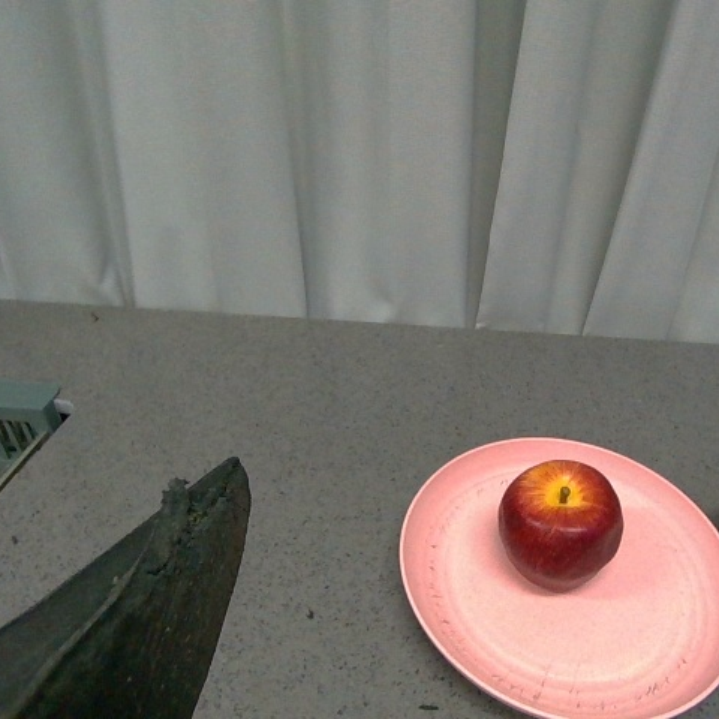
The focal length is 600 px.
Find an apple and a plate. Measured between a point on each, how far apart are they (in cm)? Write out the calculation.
Apple: pixel (559, 513), depth ≈ 37.3 cm
Plate: pixel (635, 644), depth ≈ 37.4 cm
Gap across the image ≈ 9.7 cm
Depth gap = 37.4 - 37.3 = 0.1 cm
Total distance = √(gap across the image² + depth gap²) = √(9.7² + 0.1²) = 9.7 cm
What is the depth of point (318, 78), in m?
0.57
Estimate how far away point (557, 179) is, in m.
0.60
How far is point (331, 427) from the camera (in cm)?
54.7
